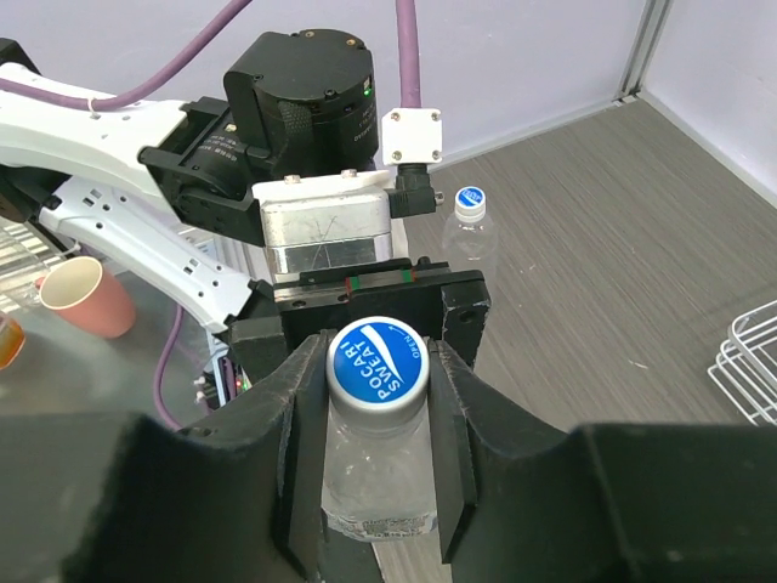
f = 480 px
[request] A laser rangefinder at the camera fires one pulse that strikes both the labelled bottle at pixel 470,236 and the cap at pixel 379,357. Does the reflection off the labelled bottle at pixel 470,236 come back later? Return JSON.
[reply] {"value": "yes"}
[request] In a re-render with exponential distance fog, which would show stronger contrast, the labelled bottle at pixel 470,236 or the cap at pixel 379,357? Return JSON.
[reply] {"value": "the cap"}
